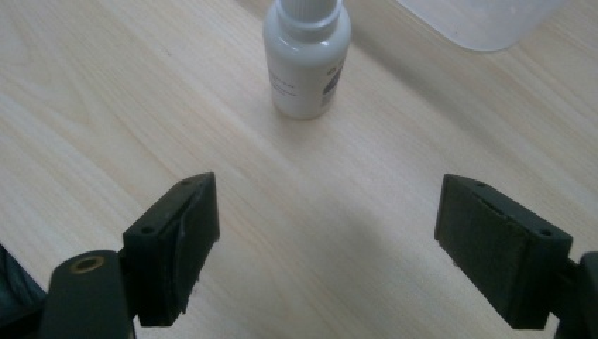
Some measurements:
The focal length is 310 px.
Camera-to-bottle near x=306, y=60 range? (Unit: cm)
About 10.1 cm from the camera.
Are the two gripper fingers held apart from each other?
Yes, they are apart.
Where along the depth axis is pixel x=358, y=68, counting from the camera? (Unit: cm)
Around 15.3 cm.
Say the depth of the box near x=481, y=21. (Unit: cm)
Maybe 15.8 cm.
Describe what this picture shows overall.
A small white bottle stands on a pale wood-grain surface, with part of a clear plastic container at the top right. Two black gripper fingers reach in from the lower left and lower right, with open space between them.
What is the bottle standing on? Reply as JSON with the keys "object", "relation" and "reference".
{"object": "white bottle", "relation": "on", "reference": "pale wood-grain surface"}
